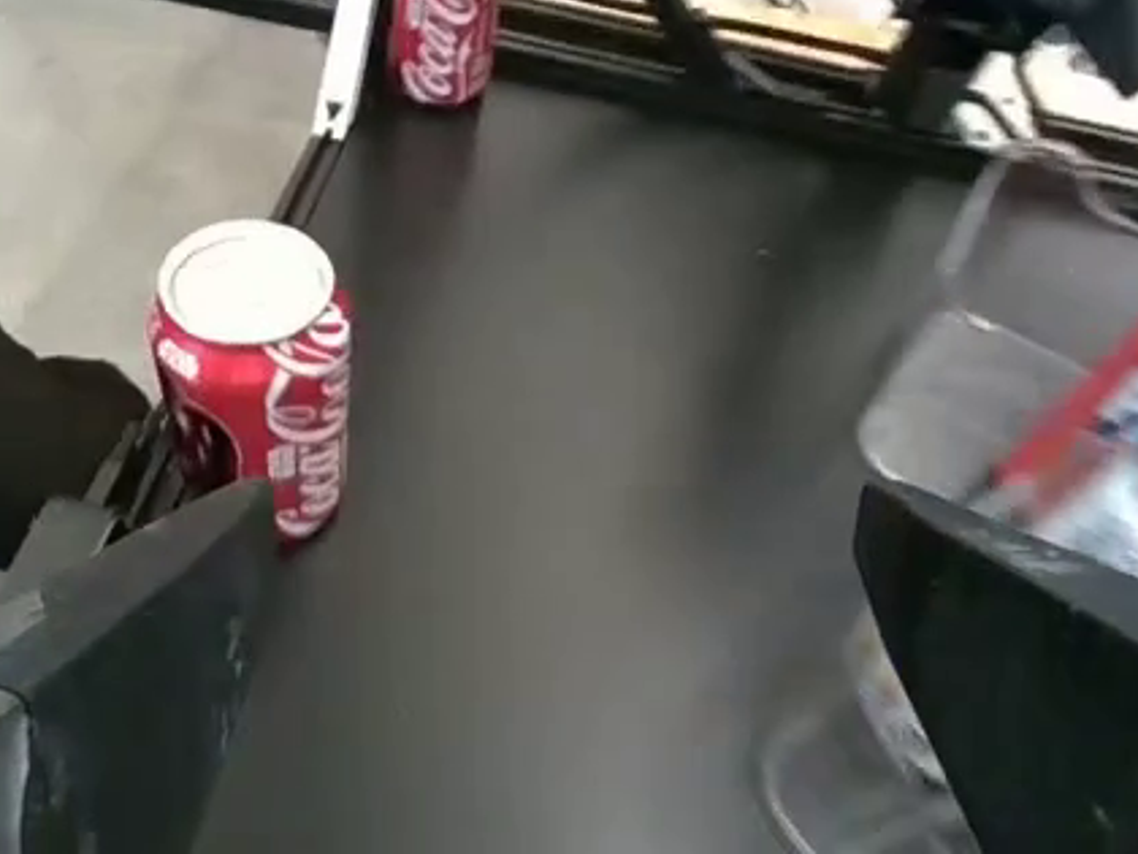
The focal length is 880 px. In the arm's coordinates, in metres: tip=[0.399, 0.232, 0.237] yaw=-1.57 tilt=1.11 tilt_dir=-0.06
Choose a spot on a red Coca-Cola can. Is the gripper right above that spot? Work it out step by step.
Red Coca-Cola can: pixel (247, 321)
Spot straight below the gripper: below the image
Offset right in the image ≈ -0.070 m
Offset up in the image ≈ 0.135 m
Image right, in the arm's axes = (cos(yaw), sin(yaw)) = (cos(-1.57), sin(-1.57)) = (0.001, -1.000)
Image up, in the arm's axes = (-sin(yaw), cos(yaw)) = (1.000, 0.001)
Move = offset right * image right + offset up * image up = -0.070 * (0.001, -1.000) + 0.135 * (1.000, 0.001) = (0.135, 0.070) m
New position = tip + move = (0.399, 0.232) + (0.135, 0.070) = (0.534, 0.302) m
Distance to move = sqrt(0.135^2 + 0.070^2) = 0.152 m
Lined up (within 0.02 m)? 0.152 >= 0.02, so no
